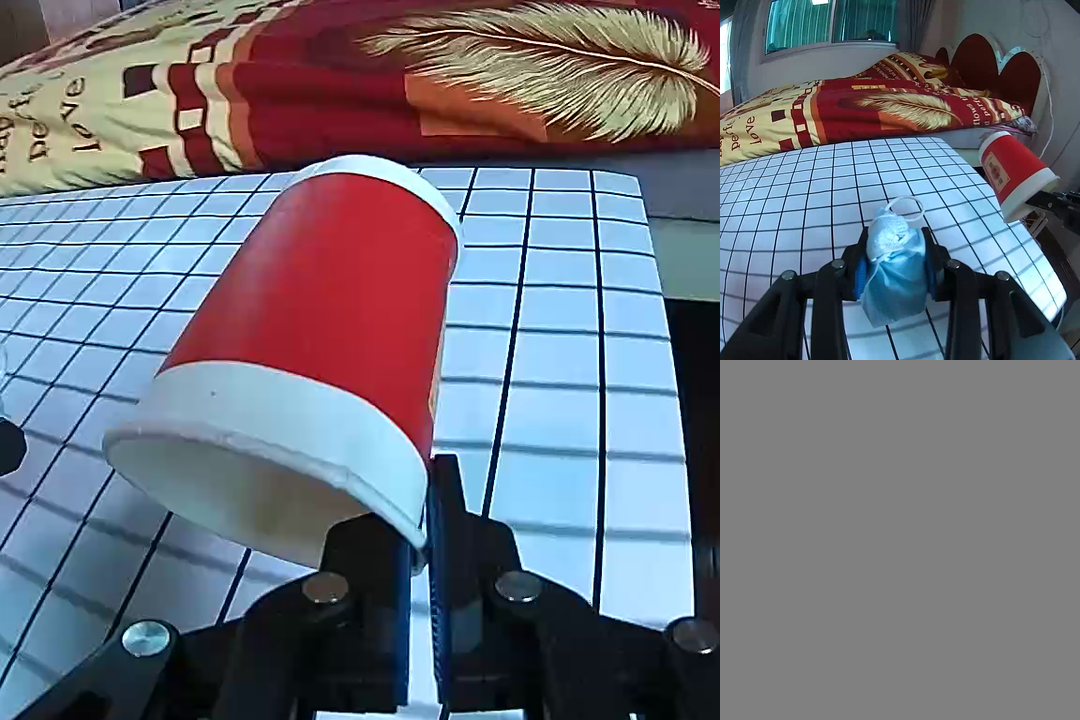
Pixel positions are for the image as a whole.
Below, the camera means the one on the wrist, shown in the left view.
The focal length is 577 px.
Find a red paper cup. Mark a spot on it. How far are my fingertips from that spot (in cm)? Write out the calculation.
Where the fingertips would meet: at (415, 482), depth ~ 12.9 cm
Red paper cup: at (331, 335), depth ~ 10.3 cm
Ahead = object depth - fingertip depth = 10.3 - 12.9 = -2.6 cm
Right of the fingertips ~ -1.5 cm
Down from the fingertips ~ -3.4 cm
Straight-line distance = sqrt(ahead**2 + right**2 + down**2) = sqrt((-2.6)**2 + (-1.5)**2 + (-3.4)**2) = 4.5 cm
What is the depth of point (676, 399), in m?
0.25
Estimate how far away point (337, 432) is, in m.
0.09
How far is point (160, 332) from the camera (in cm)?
33.8
